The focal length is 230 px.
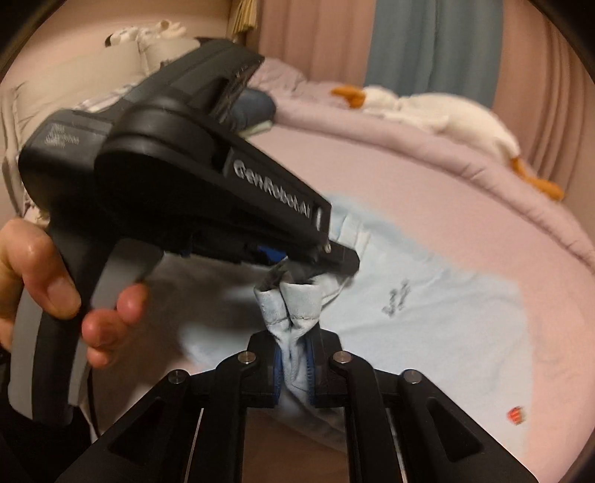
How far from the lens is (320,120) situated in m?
0.507

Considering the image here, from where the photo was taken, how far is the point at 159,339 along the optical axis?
0.396 feet

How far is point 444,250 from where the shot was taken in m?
0.219

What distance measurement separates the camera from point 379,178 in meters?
0.353

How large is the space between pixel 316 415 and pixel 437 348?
8.4 cm

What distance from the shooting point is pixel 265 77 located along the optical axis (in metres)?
0.833

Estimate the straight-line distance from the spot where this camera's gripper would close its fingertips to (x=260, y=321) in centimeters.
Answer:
2.4

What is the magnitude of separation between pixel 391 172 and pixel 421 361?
362mm

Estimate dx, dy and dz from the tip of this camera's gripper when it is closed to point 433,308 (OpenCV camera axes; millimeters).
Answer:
(95, 2, 9)

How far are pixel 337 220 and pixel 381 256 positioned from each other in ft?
0.170

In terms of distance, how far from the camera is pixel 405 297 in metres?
0.146

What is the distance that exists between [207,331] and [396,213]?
0.815ft

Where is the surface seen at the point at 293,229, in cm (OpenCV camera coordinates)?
(-0.1, -0.8, 7.1)

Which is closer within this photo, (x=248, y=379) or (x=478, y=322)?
(x=248, y=379)

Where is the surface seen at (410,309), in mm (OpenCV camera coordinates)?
(76, 37, 139)

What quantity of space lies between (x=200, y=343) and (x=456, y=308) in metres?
0.175

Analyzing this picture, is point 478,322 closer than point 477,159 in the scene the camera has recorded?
Yes

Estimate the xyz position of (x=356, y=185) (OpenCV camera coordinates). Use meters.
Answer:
(0.087, -0.101, 0.319)

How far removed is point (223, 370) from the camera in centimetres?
6.9

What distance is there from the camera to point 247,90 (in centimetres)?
46.2

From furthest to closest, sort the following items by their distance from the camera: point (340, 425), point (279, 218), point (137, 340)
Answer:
point (137, 340) > point (340, 425) > point (279, 218)

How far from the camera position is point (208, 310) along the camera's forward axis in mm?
137

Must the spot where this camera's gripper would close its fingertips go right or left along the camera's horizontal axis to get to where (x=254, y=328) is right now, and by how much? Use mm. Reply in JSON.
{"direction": "left", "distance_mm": 26}

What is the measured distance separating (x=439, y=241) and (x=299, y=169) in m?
0.228

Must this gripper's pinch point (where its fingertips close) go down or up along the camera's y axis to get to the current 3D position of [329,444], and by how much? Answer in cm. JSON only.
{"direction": "down", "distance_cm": 6.1}

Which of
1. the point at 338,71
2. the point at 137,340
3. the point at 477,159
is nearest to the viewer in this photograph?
the point at 137,340

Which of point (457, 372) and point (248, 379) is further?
point (457, 372)
